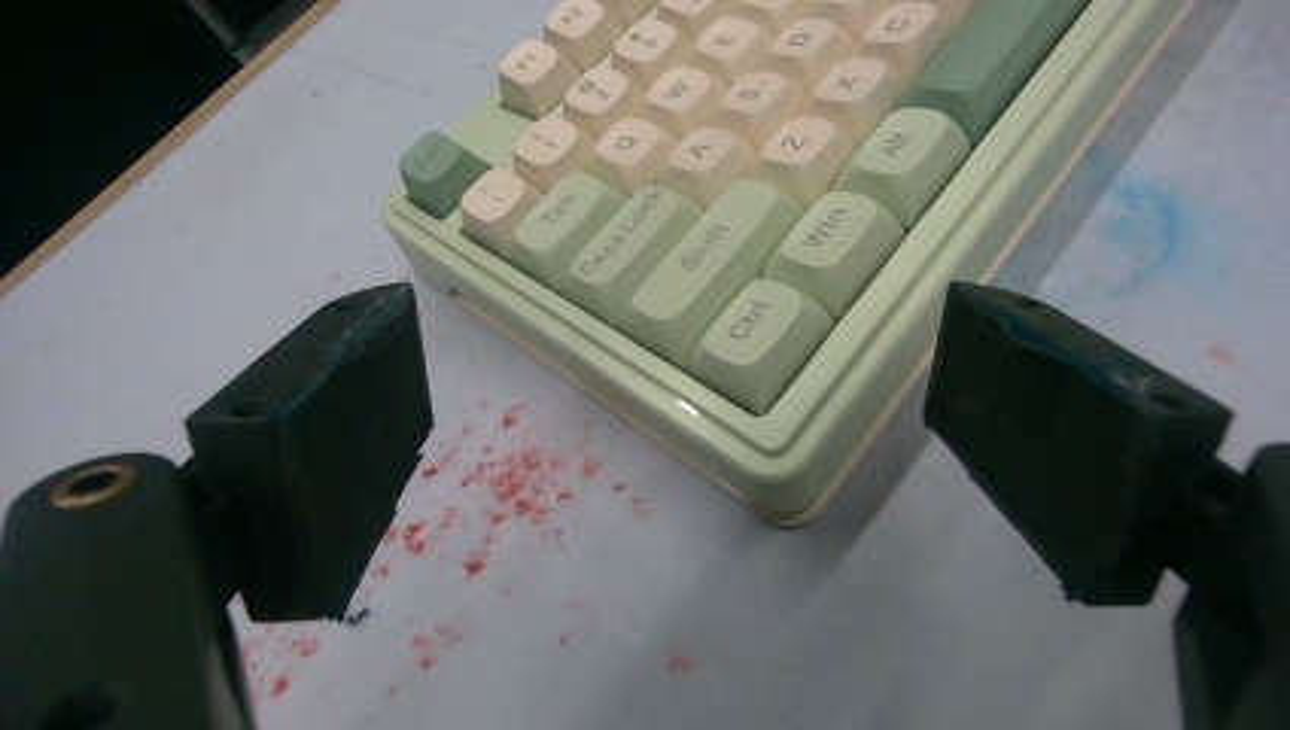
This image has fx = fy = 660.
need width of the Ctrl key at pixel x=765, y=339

~1.7 cm

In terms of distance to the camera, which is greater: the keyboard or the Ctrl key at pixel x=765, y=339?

the keyboard

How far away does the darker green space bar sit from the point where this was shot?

~12.8 cm

